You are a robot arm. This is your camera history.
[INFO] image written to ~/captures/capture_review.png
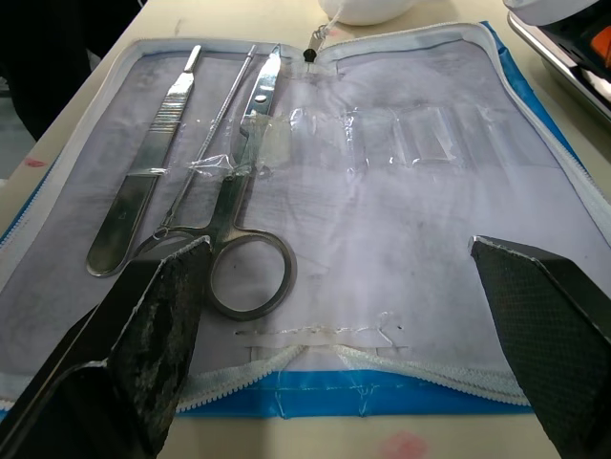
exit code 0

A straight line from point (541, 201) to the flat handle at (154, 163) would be 12.2 centimeters long.
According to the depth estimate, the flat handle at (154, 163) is 12.5 centimeters from the camera.
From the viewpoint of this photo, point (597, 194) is 10.9 centimeters away.
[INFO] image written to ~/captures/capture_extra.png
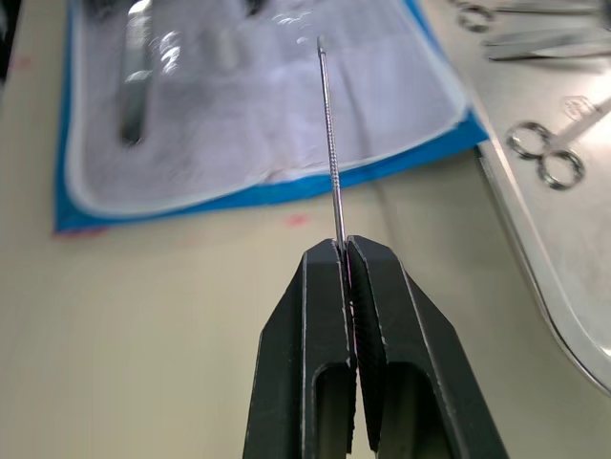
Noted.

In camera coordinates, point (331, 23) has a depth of 20.2 centimeters.
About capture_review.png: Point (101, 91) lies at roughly 15.3 centimeters from the camera.
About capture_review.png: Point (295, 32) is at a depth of 20.0 centimeters.
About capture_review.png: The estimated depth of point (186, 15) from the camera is 22.5 centimeters.
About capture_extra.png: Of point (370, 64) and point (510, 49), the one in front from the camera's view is point (370, 64).
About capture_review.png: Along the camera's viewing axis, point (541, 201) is 10.8 centimeters out.
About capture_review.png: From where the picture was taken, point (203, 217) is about 11.0 centimeters away.
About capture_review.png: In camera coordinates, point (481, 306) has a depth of 9.1 centimeters.
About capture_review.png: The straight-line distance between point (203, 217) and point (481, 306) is 7.9 centimeters.
